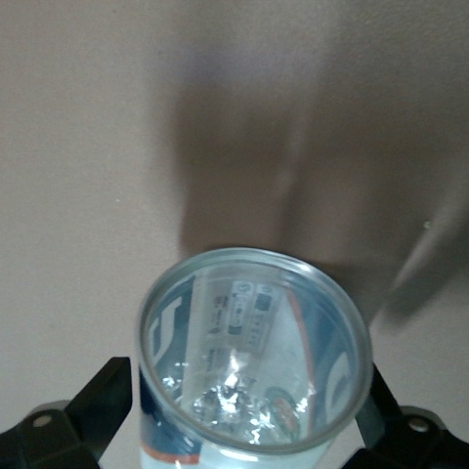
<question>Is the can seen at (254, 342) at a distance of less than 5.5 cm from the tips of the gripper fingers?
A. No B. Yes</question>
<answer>B.</answer>
